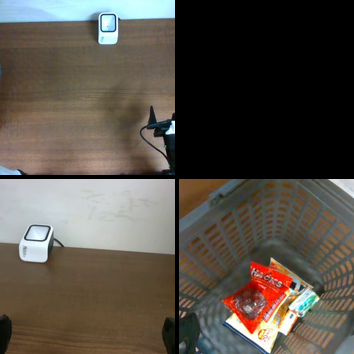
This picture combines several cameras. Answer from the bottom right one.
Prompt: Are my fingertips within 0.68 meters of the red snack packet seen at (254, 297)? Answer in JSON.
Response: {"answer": true}

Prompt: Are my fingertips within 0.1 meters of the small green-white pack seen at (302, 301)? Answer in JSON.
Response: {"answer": false}

